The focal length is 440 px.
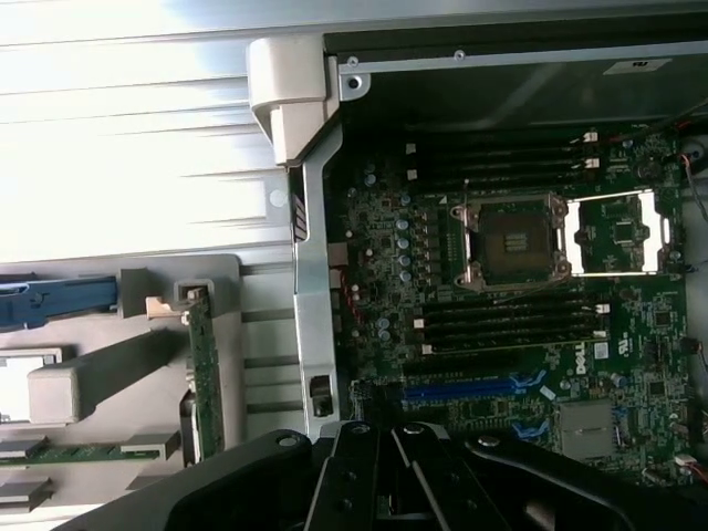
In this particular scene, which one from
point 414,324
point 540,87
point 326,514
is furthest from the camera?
point 414,324

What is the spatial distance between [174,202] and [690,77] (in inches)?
14.96

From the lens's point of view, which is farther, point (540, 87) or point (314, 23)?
point (314, 23)

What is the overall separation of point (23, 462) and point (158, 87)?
1.051ft

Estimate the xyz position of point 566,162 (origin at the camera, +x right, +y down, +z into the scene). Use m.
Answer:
(0.173, -0.088, 0.350)

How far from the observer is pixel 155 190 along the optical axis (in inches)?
14.49

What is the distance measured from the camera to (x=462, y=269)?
0.354m

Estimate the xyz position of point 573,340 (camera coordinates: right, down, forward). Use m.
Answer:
(0.175, 0.055, 0.342)

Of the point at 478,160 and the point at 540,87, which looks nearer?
the point at 540,87

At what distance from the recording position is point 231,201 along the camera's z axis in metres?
0.369

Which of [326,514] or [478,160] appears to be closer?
[326,514]

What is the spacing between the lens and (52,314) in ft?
0.842

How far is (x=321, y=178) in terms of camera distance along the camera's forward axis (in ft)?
0.711

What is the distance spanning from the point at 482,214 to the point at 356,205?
102 millimetres

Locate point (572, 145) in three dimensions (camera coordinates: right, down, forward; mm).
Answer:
(177, -101, 349)

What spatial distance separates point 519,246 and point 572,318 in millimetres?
73

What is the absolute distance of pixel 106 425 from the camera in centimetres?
36.6

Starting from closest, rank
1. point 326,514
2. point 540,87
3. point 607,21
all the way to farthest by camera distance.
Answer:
point 326,514
point 607,21
point 540,87

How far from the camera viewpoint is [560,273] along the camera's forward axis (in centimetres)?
35.2

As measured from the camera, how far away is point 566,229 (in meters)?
0.346

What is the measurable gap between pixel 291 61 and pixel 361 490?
0.183 metres

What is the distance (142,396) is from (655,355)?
0.427m

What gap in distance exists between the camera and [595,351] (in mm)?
359
